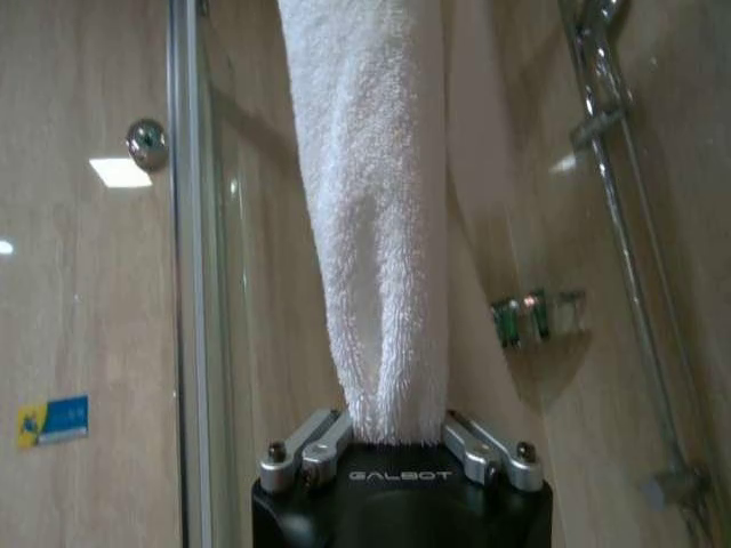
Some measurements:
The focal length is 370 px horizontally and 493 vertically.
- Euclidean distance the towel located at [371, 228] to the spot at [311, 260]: 77.6 centimetres
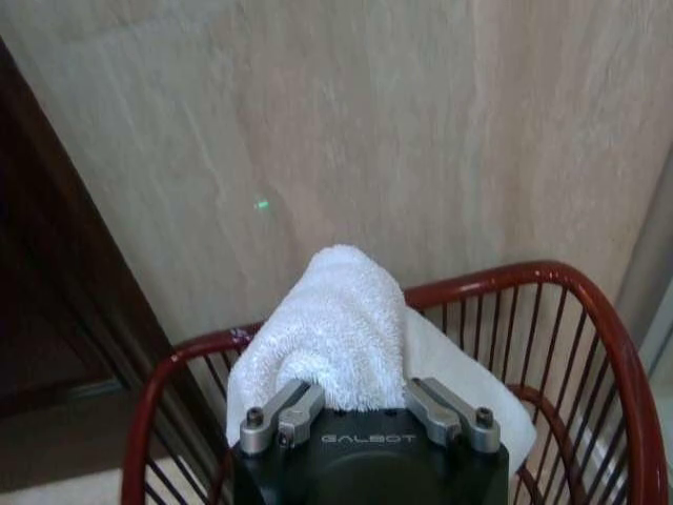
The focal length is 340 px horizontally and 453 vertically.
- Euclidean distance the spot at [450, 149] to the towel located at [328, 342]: 18.0 centimetres
